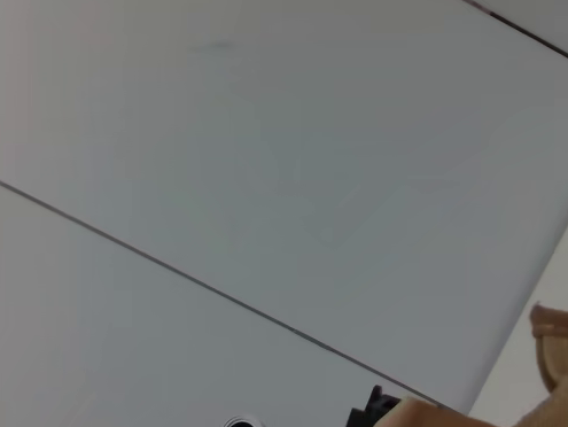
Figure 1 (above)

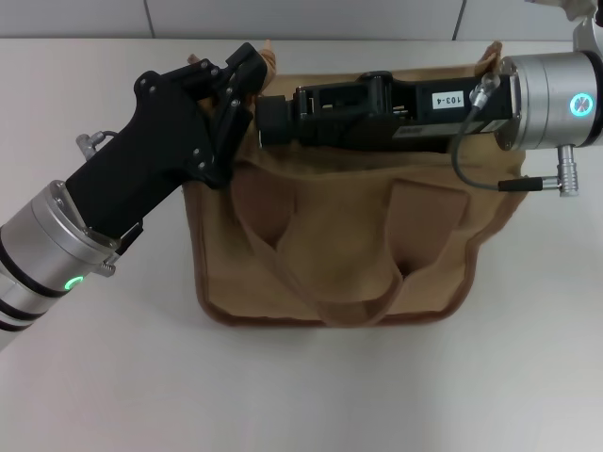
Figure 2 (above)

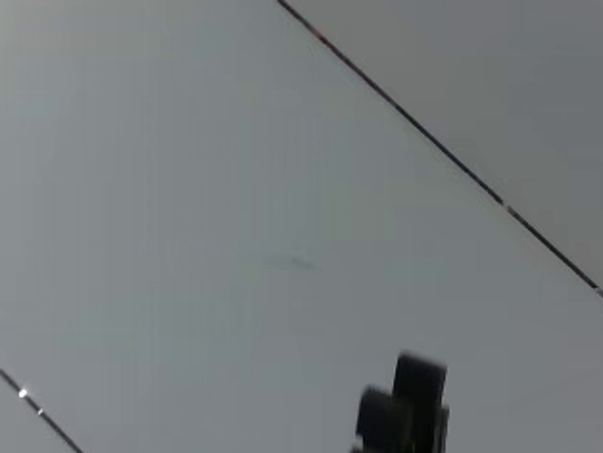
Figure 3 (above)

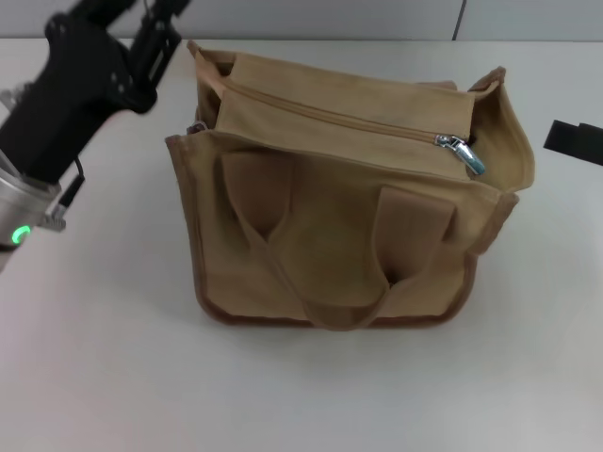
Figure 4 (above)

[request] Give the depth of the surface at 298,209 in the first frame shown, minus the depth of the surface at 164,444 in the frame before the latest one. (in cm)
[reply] -17.8 cm.
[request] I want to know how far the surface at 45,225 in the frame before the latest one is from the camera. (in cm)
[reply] 97.4 cm.
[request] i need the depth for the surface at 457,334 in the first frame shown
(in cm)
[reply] 77.4 cm.
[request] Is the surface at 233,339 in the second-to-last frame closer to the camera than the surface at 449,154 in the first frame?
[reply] No.
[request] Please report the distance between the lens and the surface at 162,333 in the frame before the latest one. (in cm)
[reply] 95.9 cm.
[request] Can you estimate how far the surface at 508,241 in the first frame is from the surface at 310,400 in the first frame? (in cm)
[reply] 28.0 cm.
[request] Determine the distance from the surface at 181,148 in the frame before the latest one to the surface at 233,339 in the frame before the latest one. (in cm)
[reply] 17.1 cm.
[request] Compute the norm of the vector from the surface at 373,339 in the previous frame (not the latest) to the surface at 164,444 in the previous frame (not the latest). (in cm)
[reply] 19.2 cm.
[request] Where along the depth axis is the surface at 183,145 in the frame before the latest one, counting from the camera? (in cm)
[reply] 100.0 cm.
